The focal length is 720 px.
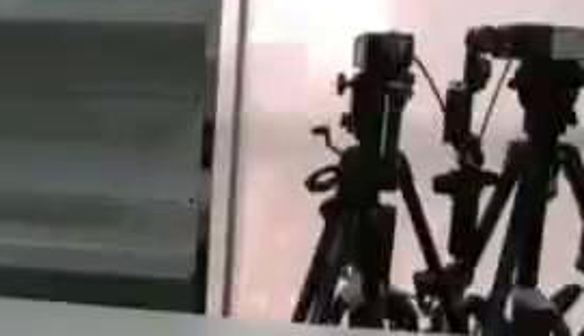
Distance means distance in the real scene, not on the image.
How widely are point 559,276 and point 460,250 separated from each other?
31.8cm

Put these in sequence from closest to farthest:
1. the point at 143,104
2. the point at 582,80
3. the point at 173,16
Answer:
the point at 173,16 < the point at 582,80 < the point at 143,104

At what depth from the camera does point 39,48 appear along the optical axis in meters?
1.332

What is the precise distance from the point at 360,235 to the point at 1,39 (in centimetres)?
79.9

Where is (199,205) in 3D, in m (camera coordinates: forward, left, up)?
(0.904, 0.120, -0.048)

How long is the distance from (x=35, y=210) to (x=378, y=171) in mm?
610

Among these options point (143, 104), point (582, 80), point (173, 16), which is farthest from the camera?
point (143, 104)

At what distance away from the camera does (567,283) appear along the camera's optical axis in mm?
1369

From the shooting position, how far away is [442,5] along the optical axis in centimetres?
153.2

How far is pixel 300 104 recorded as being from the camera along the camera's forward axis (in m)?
1.401

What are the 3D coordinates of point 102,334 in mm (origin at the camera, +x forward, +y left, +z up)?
(511, 141, -124)

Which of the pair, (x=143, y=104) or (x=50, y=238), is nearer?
(x=50, y=238)

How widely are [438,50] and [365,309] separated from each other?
2.258ft

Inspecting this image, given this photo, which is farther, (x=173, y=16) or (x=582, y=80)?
(x=582, y=80)

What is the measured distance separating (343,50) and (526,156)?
42.2cm

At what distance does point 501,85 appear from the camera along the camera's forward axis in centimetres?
126.5

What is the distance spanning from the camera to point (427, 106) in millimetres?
1521

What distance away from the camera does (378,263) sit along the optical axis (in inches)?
40.37

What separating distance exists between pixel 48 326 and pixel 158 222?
2.238ft

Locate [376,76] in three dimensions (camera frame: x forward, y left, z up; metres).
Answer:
(1.062, -0.115, 0.129)

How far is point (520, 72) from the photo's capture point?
1.187 metres

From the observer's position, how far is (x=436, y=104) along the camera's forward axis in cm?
153.0

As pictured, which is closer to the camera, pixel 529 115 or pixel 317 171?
pixel 529 115
